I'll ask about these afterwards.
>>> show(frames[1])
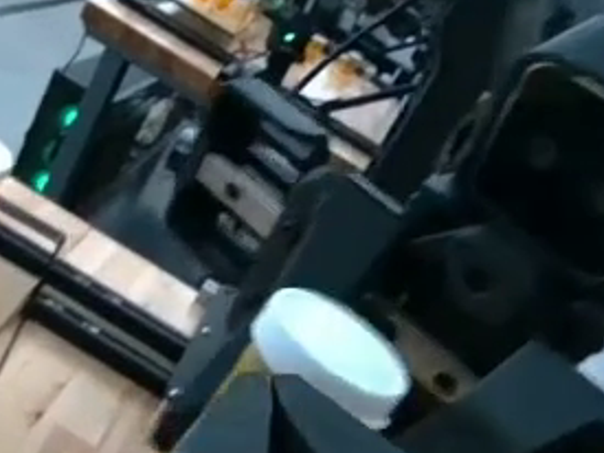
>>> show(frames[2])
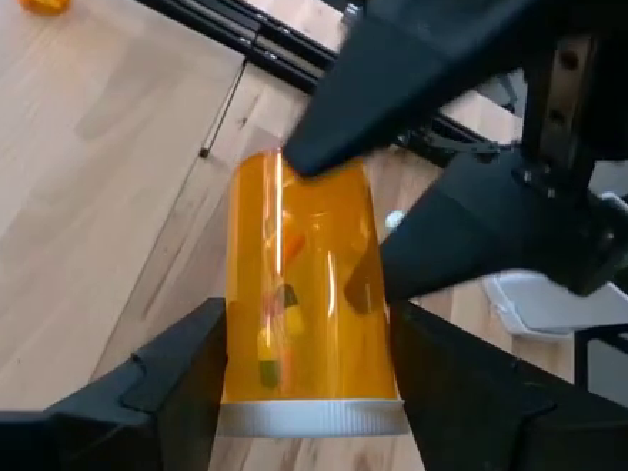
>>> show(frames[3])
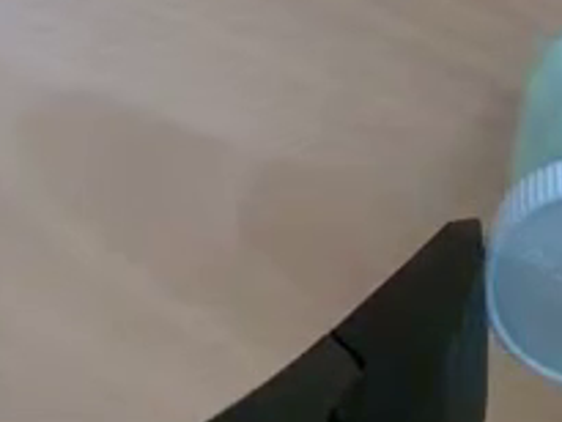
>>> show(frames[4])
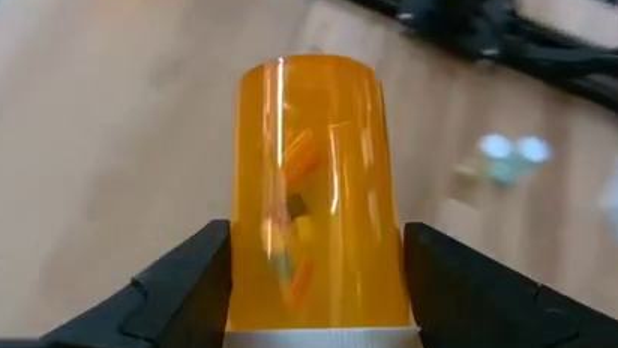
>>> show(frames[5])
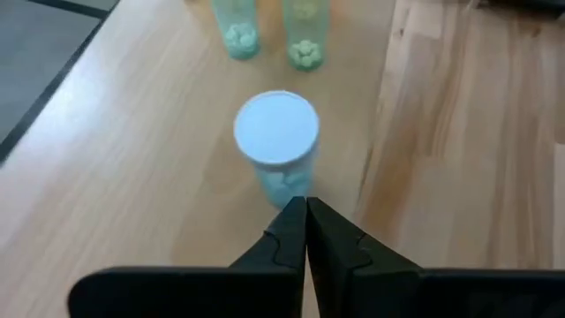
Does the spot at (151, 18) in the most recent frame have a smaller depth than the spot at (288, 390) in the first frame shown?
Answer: No
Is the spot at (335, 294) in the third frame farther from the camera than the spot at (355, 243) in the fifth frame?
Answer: Yes
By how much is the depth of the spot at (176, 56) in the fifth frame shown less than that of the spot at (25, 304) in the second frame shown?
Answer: 0.063 m
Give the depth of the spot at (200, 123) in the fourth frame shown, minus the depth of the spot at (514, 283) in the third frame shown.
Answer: 0.212 m
